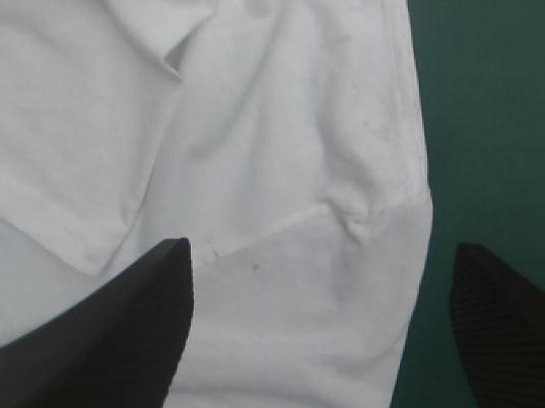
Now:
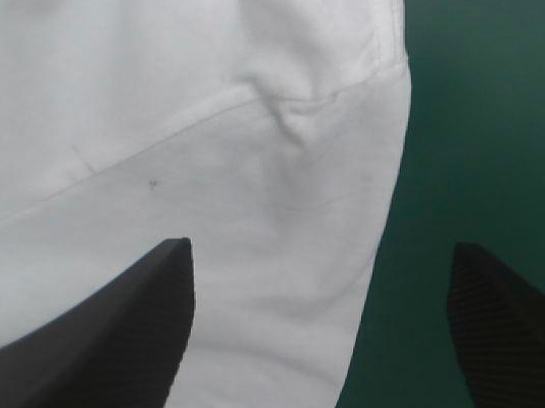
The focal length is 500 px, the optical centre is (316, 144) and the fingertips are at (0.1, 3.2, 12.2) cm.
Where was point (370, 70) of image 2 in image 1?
[406, 197]
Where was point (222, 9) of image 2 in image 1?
[313, 158]
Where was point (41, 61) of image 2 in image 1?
[198, 186]
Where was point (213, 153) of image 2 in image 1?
[299, 248]
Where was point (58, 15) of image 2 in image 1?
[214, 160]
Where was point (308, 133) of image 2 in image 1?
[364, 236]
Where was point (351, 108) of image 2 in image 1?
[393, 221]
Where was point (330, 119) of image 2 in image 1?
[379, 227]
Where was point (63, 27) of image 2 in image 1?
[215, 167]
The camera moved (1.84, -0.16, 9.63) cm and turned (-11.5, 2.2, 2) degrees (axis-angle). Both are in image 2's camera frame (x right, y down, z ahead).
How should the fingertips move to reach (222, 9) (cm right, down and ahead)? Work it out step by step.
In image 1: (313, 158)
Lens distortion: small
Without the rotation = (313, 158) rotated by (11.5, -2.2, -2) degrees = (292, 57)
Parallax in x = 292 - 222 = 70 px
Pixels from centre = 292 - 316 = -24 px
Depth = (focal length · move right - pixels from centre · move ahead) / parallax = (500 · 1.84 - (-24) · 9.63) / 70 = (920 - (-231.12)) / 70 = 1151.12 / 70 = 16.4 cm
Right of the camera = (x - centre x) · depth / focal length = (222 - 316) · 16.4 / 500 = -3.1 cm
Down from the camera = (y - centre y) · depth / focal length = (9 - 144) · 16.4 / 500 = -4.4 cm
From the fingertips = (right, down, depth) - fingertips = (-3.1, -4.4, 16.4) - (0.1, 3.2, 12.2) = (-3.2, -7.6, 4.2) cm
Is that point where the fingertips would close? no
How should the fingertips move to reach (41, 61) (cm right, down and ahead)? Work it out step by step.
In image 1: (198, 186)
Lens distortion: small
Without the rotation = (198, 186) rotated by (11.5, -2.2, -2) degrees = (177, 90)
Parallax in x = 177 - 41 = 136 px
Pixels from centre = 177 - 316 = -139 px
Depth = (focal length · move right - pixels from centre · move ahead) / parallax = (500 · 1.84 - (-139) · 9.63) / 136 = (920 - (-1338.57)) / 136 = 2258.57 / 136 = 16.6 cm
Right of the camera = (x - centre x) · depth / focal length = (41 - 316) · 16.6 / 500 = -9.1 cm
Down from the camera = (y - centre y) · depth / focal length = (61 - 144) · 16.6 / 500 = -2.8 cm
From the fingertips = (right, down, depth) - fingertips = (-9.1, -2.8, 16.6) - (0.1, 3.2, 12.2) = (-9.2, -6.0, 4.4) cm
Is that point where the fingertips would close? no
